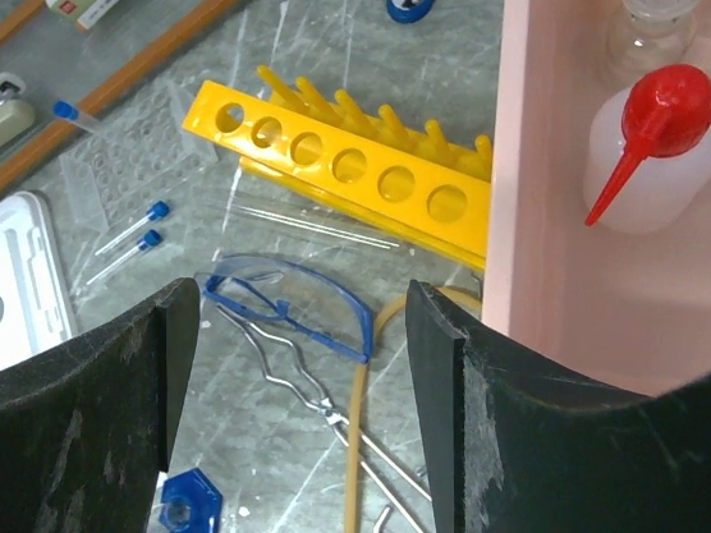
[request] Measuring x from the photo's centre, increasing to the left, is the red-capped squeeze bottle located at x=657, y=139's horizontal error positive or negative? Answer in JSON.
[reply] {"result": "negative"}
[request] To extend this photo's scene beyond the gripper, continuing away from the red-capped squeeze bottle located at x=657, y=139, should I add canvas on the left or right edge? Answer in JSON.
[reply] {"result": "left"}
